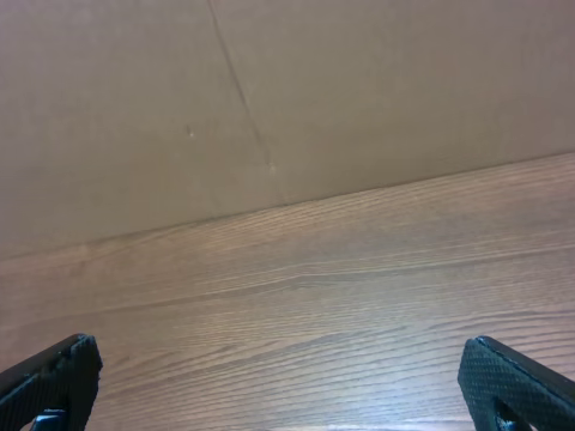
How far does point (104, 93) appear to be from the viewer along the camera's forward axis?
1.753 ft

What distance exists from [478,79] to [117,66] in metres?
0.487

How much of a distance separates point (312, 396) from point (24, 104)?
1.902 ft

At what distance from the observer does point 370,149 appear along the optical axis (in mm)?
636

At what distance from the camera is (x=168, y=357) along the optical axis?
2.057 feet

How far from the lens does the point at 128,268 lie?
2.489ft

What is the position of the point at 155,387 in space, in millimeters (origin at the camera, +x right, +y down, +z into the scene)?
(-208, 270, 604)

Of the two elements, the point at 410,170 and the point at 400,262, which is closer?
the point at 400,262

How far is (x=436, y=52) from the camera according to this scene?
0.503 m

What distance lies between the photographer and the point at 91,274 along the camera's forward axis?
0.774 metres

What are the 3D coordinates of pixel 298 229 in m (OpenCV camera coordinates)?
(0.020, 0.025, 0.703)

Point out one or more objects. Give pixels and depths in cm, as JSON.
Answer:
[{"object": "plain tan board", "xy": [403, 83], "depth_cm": 53.7}]

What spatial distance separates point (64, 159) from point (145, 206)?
0.162 metres

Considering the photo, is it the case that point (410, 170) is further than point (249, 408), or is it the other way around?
point (410, 170)

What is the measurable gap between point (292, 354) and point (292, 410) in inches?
2.95

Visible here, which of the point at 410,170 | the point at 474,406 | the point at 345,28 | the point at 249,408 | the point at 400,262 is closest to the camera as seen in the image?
the point at 474,406

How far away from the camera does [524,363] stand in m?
0.076

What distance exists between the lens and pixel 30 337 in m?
0.725
